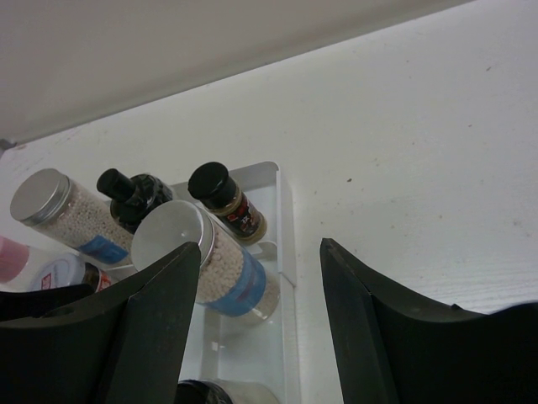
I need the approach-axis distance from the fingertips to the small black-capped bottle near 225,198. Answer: 5 in
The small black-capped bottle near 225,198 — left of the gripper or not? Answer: Yep
